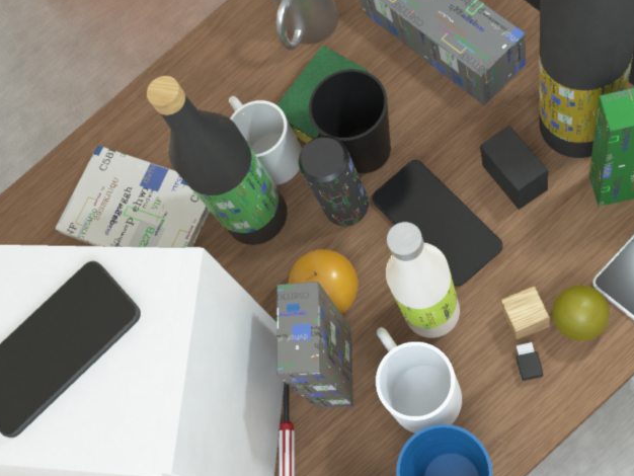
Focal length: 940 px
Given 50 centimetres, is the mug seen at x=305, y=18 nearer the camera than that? no
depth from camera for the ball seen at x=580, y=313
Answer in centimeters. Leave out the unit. 93.0
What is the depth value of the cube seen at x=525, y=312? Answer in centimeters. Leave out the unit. 96.1
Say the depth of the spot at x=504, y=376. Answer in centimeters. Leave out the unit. 98.0
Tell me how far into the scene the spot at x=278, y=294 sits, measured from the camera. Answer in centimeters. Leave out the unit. 88.0
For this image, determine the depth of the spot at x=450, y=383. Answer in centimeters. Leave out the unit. 98.6
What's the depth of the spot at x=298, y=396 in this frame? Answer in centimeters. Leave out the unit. 102.0
